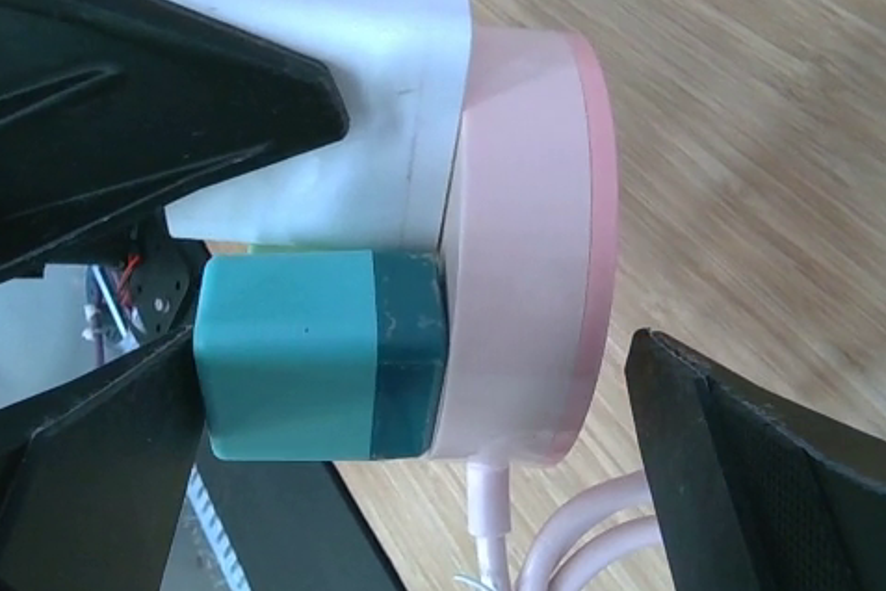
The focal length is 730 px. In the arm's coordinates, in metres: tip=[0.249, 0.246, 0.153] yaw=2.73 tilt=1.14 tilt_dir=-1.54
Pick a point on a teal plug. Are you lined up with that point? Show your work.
Teal plug: at (320, 344)
Spot straight below the gripper: (418, 347)
Offset right in the image ≈ 0.007 m, after correcting for the viewing angle (in raw pixels, the point is left of the landing spot)
Offset up in the image ≈ 0.001 m
Image right, in the arm's axes = (cos(yaw), sin(yaw)) = (cos(2.73), sin(2.73)) = (-0.916, 0.400)
Image up, in the arm's axes = (-sin(yaw), cos(yaw)) = (-0.400, -0.916)
Move = offset right * image right + offset up * image up = 0.007 * (-0.916, 0.400) + 0.001 * (-0.400, -0.916) = (-0.007, 0.002) m
Goal = tip + move = (0.249, 0.246) + (-0.007, 0.002) = (0.242, 0.248) m
Length of the move = sqrt((-0.007)^2 + 0.002^2) = 0.007 m
Lined up (within 0.02 m)? 0.007 < 0.02, so yes
